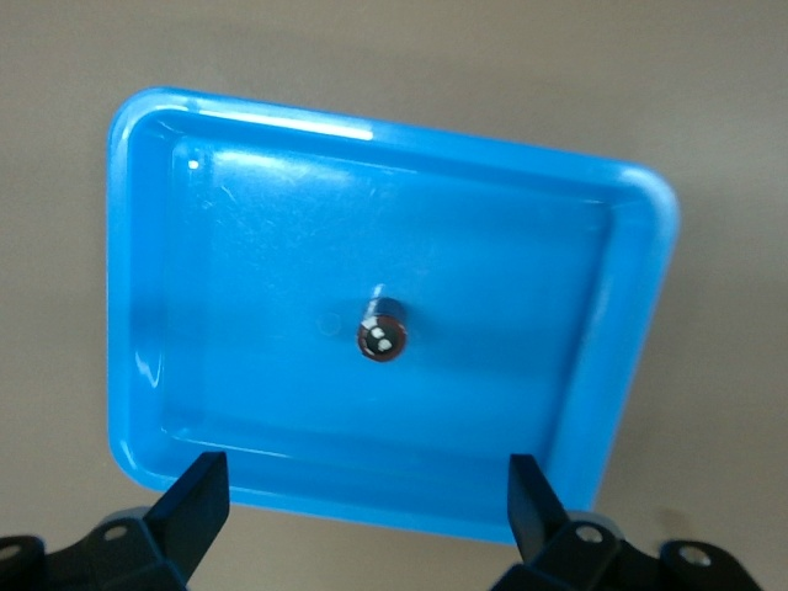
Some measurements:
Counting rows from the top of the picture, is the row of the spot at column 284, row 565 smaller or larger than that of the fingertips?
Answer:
Larger.
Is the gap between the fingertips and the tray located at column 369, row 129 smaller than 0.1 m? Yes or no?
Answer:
No.
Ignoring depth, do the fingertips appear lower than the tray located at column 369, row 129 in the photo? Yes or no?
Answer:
Yes.
